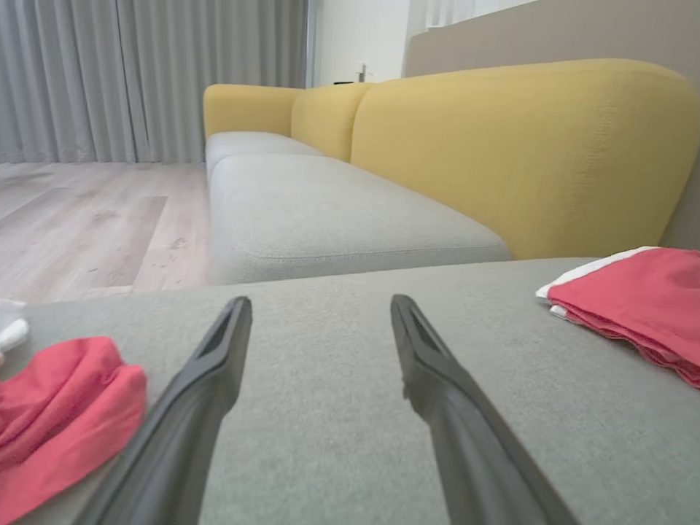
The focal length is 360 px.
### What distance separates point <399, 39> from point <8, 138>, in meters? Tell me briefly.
Point <399, 39> and point <8, 138> sit about 3.20 m from each other.

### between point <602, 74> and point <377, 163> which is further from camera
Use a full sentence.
In terms of distance to the camera, between point <602, 74> and point <377, 163> the larger belongs to point <377, 163>.

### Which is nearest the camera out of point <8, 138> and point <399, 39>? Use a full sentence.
Of the two, point <8, 138> and point <399, 39>, the one nearest the camera is point <399, 39>.

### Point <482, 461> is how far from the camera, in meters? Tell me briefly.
Point <482, 461> lies at roughly 0.07 m from the camera.

